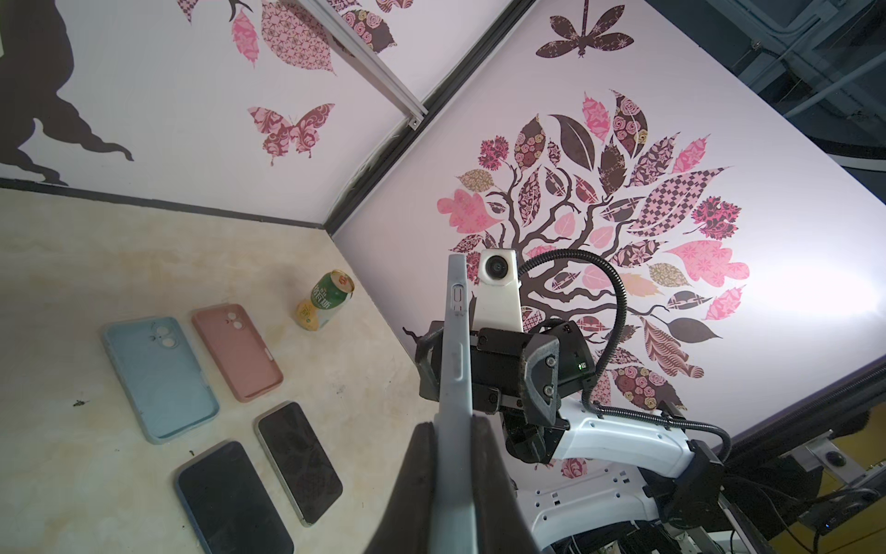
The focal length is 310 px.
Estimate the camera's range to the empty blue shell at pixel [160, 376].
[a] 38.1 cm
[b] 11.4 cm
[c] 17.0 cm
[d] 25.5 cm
a
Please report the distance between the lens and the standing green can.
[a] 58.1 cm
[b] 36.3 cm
a
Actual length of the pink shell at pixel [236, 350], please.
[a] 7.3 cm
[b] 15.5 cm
b
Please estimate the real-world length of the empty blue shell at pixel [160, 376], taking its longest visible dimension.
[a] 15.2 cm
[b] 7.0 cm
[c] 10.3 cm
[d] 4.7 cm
a
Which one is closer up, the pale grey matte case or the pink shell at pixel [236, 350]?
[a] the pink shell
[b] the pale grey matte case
b
